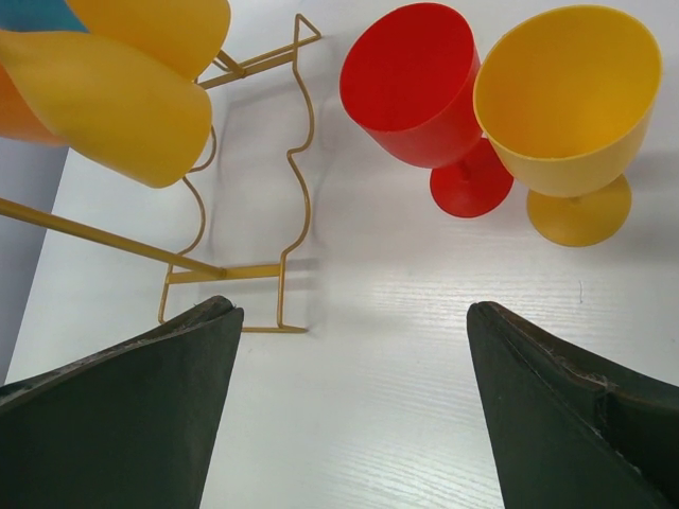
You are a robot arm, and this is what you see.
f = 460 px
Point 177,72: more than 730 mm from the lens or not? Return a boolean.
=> False
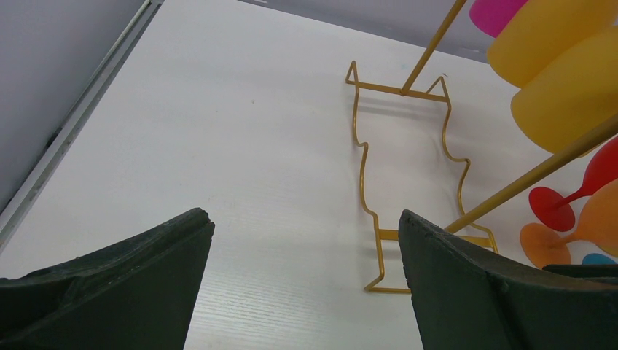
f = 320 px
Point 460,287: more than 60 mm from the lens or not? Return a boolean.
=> True
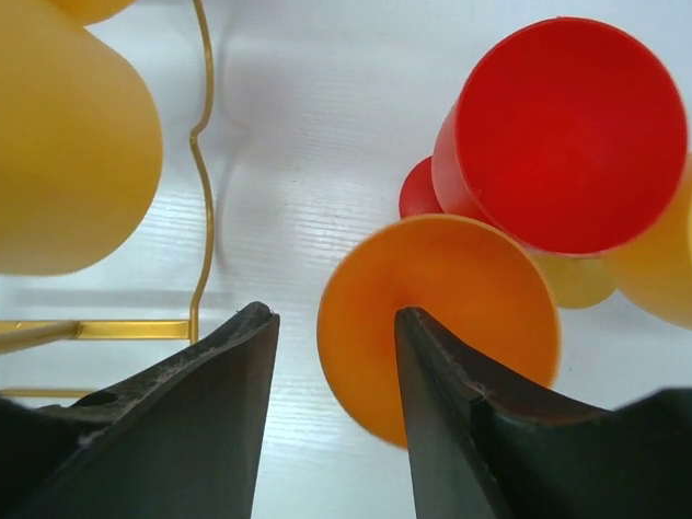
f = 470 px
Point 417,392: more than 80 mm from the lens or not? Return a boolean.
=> True
